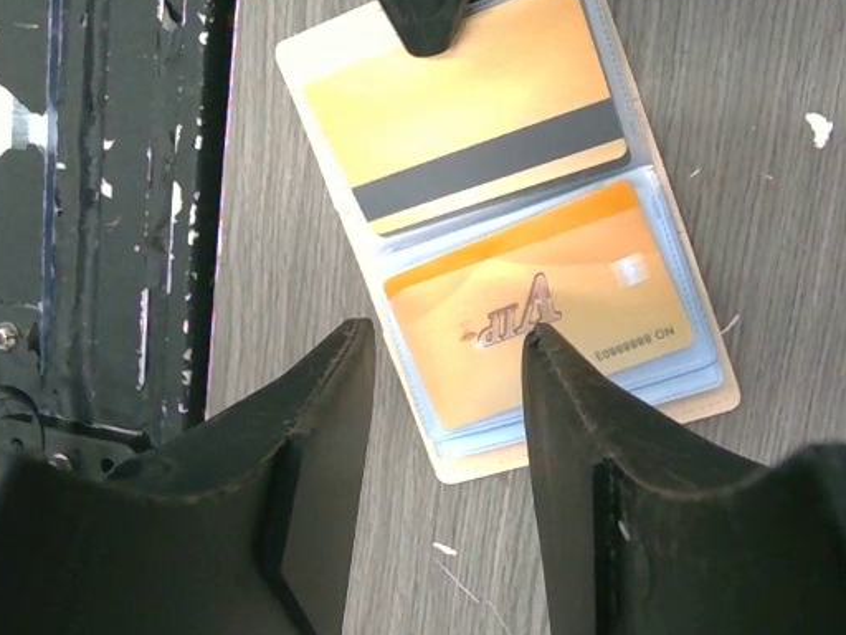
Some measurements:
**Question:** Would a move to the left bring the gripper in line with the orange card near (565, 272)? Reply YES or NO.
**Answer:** NO

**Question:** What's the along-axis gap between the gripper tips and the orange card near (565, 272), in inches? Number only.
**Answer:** 2.1

